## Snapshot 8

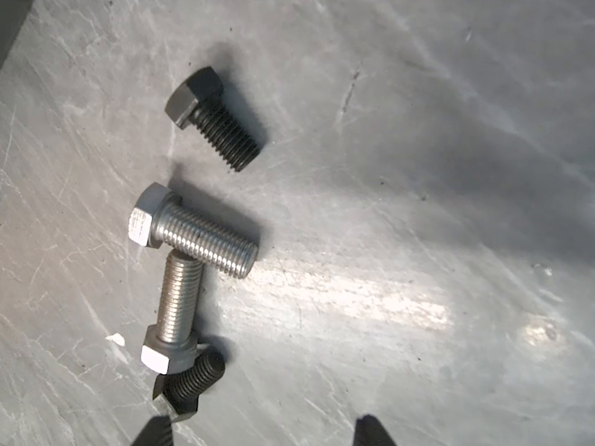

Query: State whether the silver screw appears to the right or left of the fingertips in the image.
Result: left
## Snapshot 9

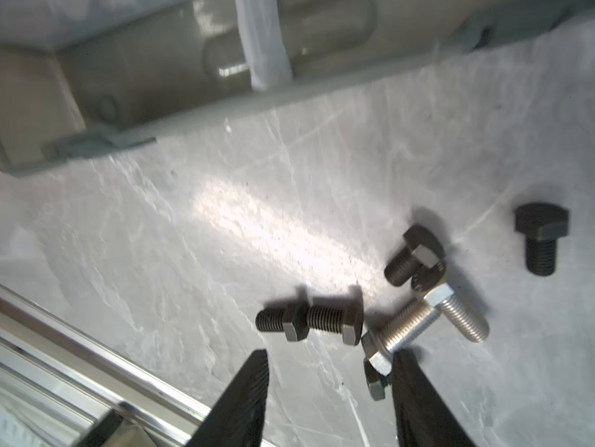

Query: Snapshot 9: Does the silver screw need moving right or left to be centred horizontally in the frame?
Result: left
